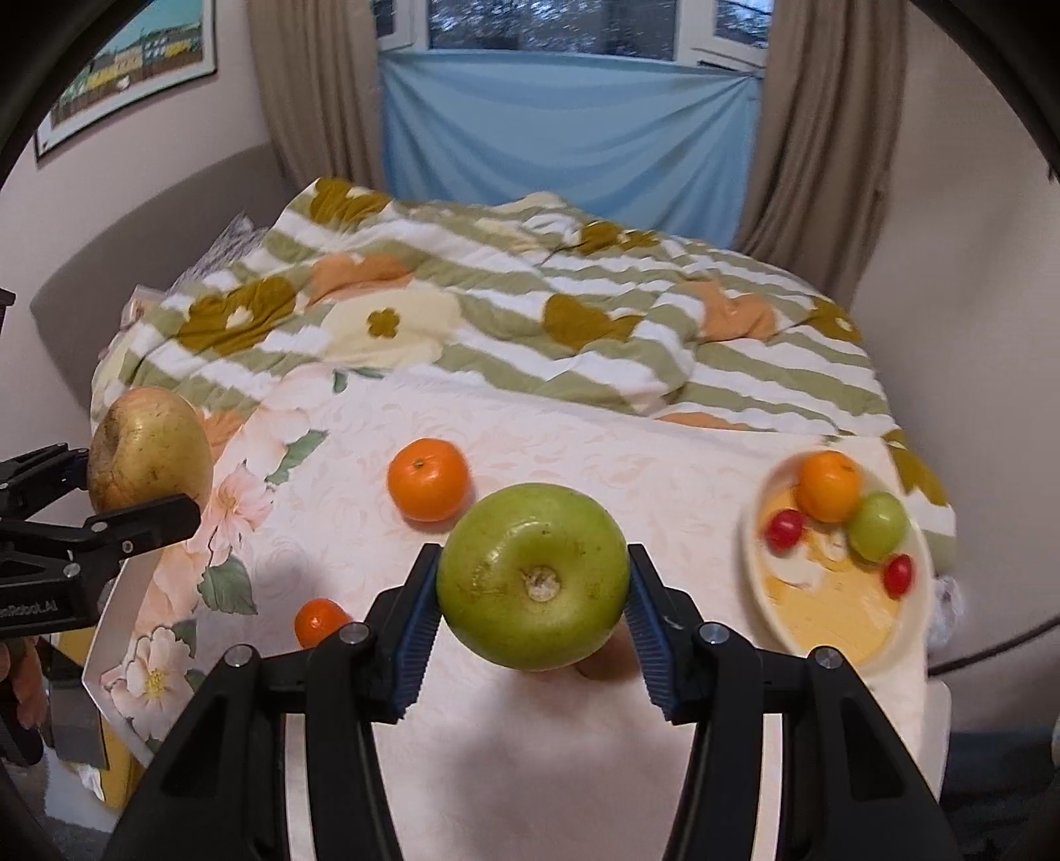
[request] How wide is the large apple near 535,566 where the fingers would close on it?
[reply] 0.046 m
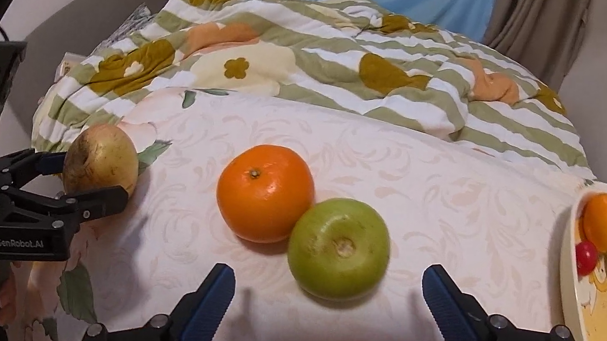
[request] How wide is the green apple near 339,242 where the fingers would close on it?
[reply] 0.048 m
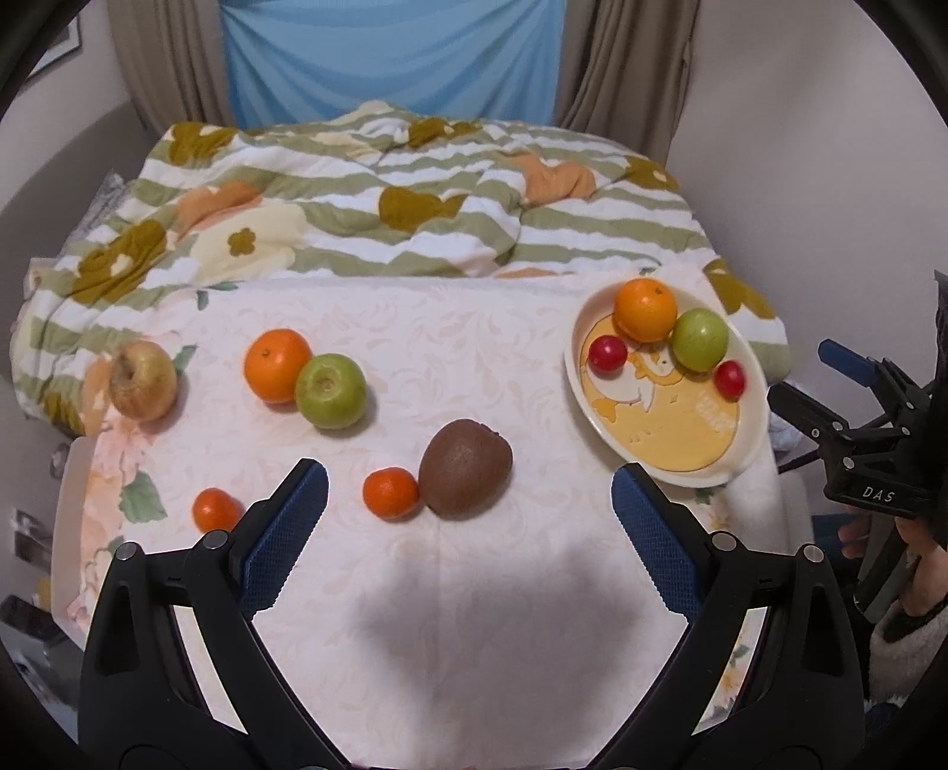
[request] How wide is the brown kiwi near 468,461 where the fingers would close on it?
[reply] 0.051 m
